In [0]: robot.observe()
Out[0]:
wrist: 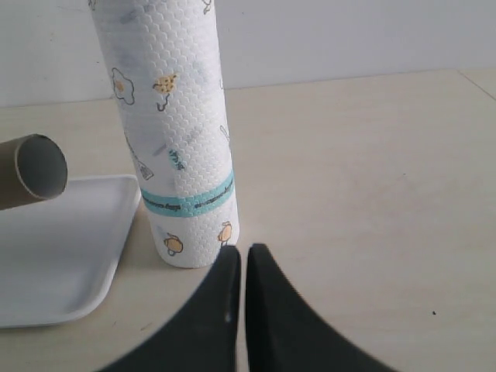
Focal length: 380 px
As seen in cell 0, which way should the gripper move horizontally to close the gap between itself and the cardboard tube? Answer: Left.
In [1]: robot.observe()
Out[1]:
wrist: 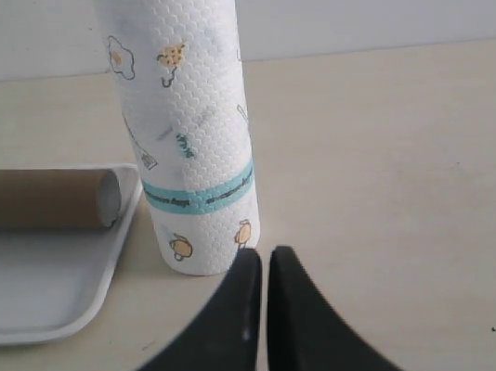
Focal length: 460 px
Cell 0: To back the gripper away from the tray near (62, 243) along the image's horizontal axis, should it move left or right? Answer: Right.
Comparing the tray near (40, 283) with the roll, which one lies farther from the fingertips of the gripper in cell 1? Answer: The tray.
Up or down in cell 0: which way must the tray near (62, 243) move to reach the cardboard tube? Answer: Up.
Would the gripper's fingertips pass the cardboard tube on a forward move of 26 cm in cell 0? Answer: Yes.
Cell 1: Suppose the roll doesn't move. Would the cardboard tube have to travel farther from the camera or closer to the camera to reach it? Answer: Closer.
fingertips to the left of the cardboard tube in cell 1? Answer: No.
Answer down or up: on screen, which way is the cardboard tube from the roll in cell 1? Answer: Down.
